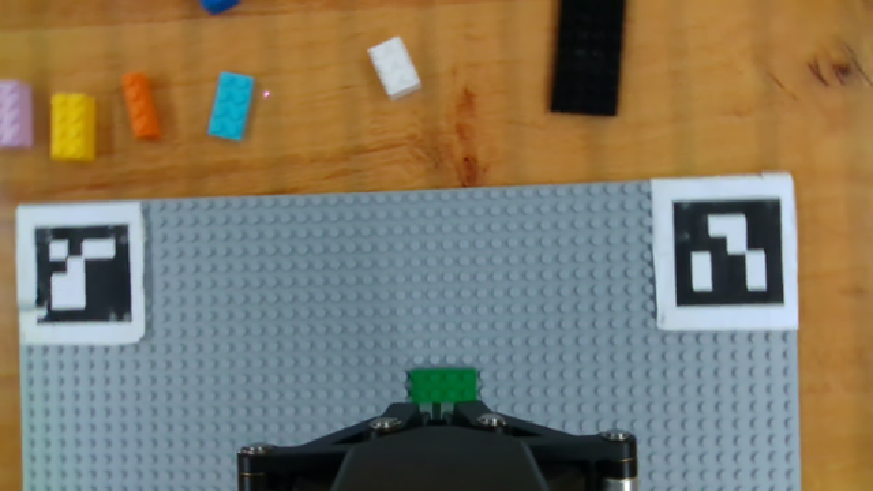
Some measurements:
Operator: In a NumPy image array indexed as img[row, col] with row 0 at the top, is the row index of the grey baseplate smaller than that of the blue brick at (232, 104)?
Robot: no
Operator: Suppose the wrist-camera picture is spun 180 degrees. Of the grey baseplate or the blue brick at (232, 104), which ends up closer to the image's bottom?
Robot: the blue brick
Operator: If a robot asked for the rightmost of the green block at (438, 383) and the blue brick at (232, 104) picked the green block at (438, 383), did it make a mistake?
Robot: no
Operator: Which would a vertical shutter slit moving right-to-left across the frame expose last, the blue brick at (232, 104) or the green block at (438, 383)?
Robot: the blue brick
